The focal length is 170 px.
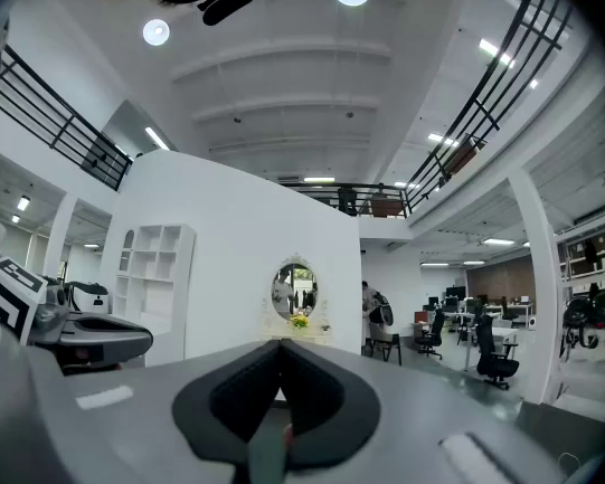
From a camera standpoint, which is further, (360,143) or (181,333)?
(360,143)

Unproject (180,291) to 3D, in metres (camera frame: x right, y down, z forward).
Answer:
(-1.282, 0.511, 1.465)

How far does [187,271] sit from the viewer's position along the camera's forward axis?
1.58 meters

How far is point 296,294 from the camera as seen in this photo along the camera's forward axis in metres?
1.57

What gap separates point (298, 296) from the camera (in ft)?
5.15

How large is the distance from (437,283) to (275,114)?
268.12 inches

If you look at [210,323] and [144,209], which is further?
[144,209]

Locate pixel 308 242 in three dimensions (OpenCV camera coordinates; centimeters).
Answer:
(5.8, -0.1, 173.2)

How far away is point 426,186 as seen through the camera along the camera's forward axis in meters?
3.24

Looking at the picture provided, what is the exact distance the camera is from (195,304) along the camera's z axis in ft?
4.97

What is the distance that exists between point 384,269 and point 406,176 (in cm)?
365.2

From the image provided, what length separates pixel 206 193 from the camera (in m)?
1.91

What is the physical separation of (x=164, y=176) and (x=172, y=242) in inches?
51.22

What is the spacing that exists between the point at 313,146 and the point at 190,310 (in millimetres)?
5601

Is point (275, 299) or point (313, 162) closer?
point (275, 299)

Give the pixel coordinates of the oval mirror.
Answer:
[295,287]

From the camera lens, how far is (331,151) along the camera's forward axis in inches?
212.02

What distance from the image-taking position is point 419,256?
467.5cm
